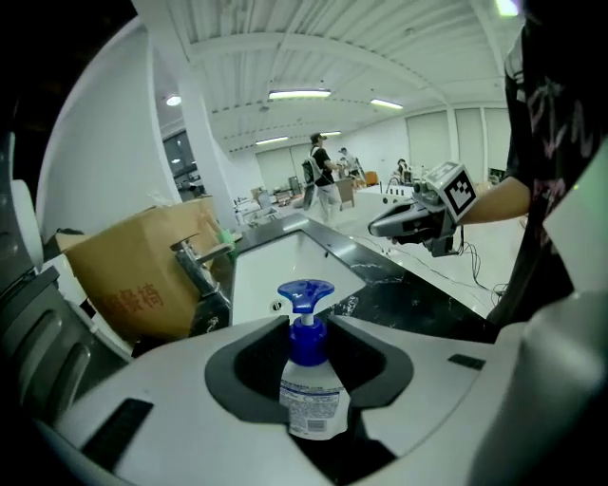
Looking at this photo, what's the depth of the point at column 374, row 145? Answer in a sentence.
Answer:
Its depth is about 13.7 feet.
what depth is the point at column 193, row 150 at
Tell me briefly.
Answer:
Around 3.8 feet.
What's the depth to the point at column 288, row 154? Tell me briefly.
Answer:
Maybe 15.9 feet.
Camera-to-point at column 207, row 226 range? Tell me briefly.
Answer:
About 1.8 feet from the camera.
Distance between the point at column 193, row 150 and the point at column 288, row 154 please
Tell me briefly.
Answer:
Just about 14.5 feet.
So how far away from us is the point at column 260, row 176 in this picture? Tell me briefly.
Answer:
Estimated at 15.9 feet.
